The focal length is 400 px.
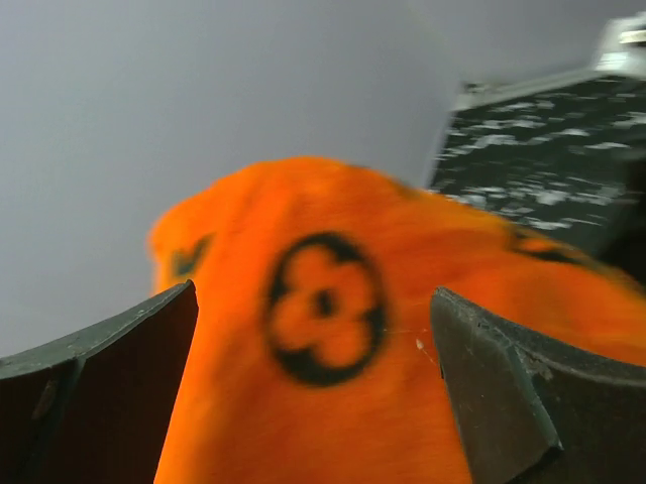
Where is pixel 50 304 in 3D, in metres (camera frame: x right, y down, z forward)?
(-0.372, 0.084, 0.549)

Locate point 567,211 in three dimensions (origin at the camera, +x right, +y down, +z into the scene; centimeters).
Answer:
(41.0, -5.4, 63.7)

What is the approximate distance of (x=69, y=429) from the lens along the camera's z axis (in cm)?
7.3

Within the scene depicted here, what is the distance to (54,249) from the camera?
1.776ft

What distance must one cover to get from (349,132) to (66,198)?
20.34 inches

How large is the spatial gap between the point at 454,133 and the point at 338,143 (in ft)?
1.008

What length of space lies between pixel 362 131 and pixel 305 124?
0.138 m

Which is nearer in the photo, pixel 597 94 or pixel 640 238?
pixel 640 238

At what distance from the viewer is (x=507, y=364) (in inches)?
3.31

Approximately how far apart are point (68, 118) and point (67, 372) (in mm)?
572

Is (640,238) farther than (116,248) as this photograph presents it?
No

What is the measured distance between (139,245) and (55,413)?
0.581 meters

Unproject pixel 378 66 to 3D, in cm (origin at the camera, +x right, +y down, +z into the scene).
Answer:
(12.8, -36.8, 81.2)

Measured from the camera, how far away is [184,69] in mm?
597

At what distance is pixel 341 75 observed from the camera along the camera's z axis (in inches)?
30.31

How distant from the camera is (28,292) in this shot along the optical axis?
531 millimetres

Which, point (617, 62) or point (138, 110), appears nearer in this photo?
point (617, 62)

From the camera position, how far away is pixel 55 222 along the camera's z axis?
0.537 m

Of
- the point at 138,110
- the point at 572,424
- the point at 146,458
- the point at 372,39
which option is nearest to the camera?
the point at 572,424

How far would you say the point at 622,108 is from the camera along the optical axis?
636 mm

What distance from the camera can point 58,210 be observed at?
0.537m

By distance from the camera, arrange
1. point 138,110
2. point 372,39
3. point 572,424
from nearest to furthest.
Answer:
point 572,424
point 138,110
point 372,39

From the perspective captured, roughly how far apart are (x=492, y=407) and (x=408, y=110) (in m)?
0.866
